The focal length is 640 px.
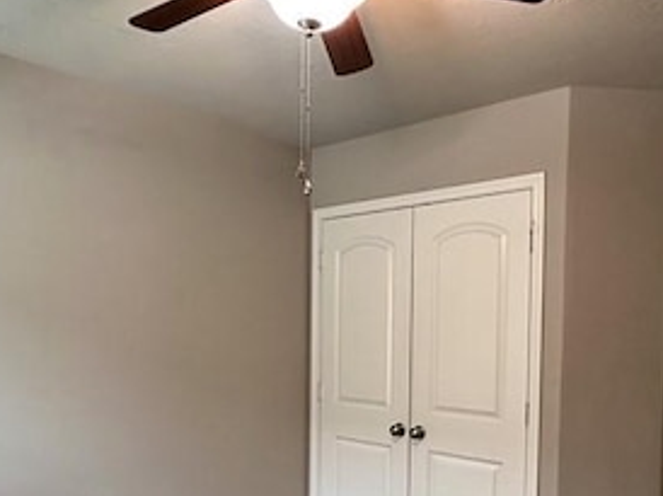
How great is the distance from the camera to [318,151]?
362 centimetres

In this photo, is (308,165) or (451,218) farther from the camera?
(308,165)

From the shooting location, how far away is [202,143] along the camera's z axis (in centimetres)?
310

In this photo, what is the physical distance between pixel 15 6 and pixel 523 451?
8.16ft

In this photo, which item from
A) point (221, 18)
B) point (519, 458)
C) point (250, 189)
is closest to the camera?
point (221, 18)

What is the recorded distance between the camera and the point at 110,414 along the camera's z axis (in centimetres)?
260

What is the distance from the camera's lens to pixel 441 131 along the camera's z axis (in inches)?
123

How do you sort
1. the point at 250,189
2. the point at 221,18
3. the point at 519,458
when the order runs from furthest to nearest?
the point at 250,189
the point at 519,458
the point at 221,18

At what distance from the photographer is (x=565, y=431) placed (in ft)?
8.46

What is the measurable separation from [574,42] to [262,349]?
75.7 inches

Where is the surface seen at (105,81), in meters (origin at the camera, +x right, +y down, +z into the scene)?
(-0.92, -0.65, 2.73)

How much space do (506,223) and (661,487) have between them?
1273 millimetres

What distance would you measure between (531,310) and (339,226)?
1155 millimetres

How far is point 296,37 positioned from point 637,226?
60.7 inches

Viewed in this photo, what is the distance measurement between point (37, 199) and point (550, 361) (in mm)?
2156

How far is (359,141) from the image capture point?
3459 millimetres

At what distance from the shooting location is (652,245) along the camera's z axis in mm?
2660

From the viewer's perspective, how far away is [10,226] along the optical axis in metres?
2.40

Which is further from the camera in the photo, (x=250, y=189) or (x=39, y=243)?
(x=250, y=189)

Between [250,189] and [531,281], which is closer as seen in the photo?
[531,281]

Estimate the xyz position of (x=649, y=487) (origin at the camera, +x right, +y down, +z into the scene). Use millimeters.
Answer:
(1299, 987, 2510)

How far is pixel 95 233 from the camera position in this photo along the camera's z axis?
2.66m

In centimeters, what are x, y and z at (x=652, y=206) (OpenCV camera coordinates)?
(130, -14, 268)
